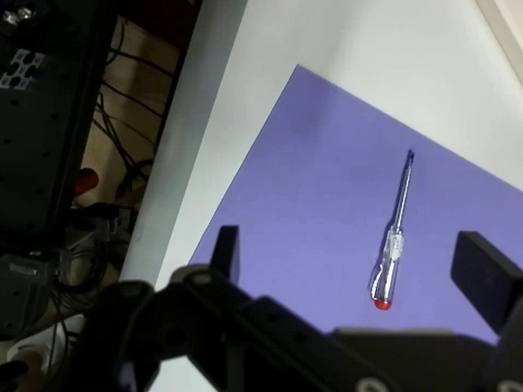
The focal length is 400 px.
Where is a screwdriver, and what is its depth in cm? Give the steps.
Position in the image: (393, 245)
Edge pixels: (377, 308), (409, 149)
Size in the image = sqrt((409 - 377)^2 + (308 - 149)^2) = 162 px
Physical size ≈ 14.3 cm
Depth = focal length * physical size / size in the image = 400 * 14.3 / 162 = 35.3 cm
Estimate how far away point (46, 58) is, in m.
0.291
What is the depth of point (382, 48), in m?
0.320
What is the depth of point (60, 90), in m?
0.296
